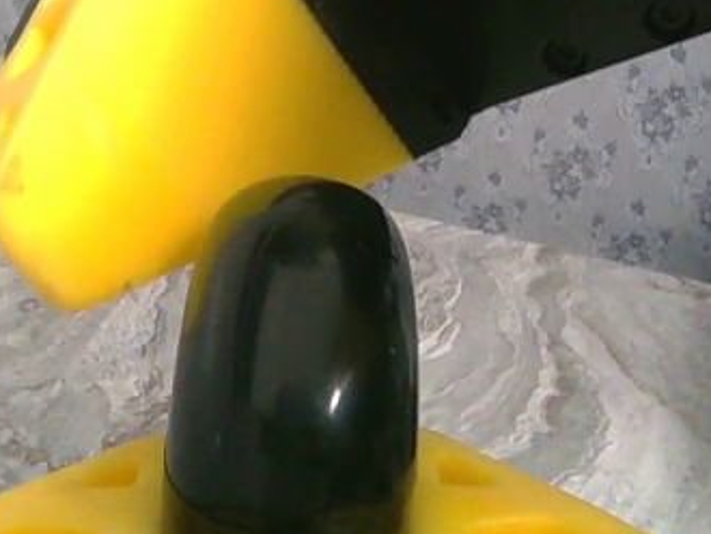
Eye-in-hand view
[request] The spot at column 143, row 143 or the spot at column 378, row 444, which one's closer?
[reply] the spot at column 378, row 444
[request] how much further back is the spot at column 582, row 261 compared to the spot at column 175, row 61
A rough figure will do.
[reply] 56 centimetres
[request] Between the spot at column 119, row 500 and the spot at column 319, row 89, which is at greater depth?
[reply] the spot at column 319, row 89
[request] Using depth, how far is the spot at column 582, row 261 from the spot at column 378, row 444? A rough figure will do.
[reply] 62 centimetres
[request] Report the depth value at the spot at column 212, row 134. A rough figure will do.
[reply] 12 centimetres
